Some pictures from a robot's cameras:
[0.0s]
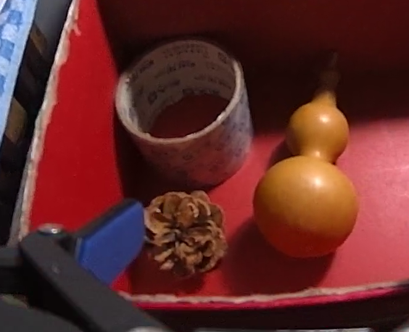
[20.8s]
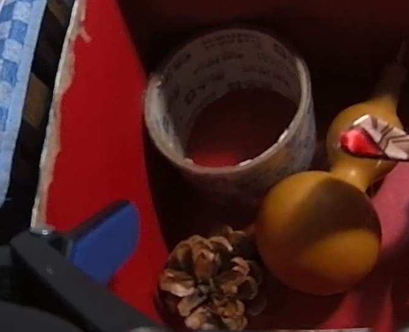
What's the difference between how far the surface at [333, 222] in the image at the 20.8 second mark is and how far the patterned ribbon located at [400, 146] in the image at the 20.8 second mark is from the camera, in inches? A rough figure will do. 1
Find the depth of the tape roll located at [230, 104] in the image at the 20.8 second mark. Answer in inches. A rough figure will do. 11
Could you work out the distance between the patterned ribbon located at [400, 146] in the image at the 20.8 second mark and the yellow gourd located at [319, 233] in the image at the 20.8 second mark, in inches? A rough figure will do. 2
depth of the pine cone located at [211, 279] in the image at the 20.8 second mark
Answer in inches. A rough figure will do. 8
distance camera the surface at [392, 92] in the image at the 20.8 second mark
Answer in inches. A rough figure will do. 9
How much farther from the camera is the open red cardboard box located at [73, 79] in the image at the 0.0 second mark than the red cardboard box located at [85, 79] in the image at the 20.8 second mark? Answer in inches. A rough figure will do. 2
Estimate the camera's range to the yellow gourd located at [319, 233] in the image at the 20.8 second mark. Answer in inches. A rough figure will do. 7
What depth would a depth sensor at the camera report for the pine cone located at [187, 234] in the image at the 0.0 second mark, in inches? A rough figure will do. 10
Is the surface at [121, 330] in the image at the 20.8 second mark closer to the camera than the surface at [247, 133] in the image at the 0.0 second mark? Yes.
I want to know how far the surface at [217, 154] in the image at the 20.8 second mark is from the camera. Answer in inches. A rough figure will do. 11
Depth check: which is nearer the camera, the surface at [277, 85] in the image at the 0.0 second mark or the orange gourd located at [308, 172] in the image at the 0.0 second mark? orange gourd located at [308, 172] in the image at the 0.0 second mark
